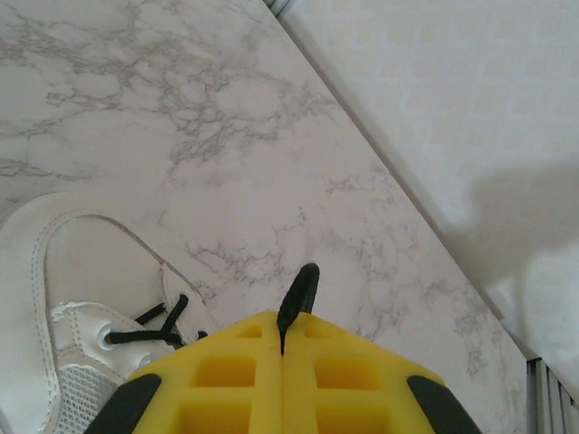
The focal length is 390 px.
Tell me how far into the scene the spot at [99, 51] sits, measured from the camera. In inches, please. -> approximately 11.8 in
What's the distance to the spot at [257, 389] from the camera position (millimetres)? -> approximately 61 mm
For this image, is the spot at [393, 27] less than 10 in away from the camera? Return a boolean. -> false
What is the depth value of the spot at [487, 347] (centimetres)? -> approximately 50.4 cm
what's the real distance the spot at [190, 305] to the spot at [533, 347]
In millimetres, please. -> approximately 648 mm
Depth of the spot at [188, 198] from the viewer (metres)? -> approximately 0.285 m
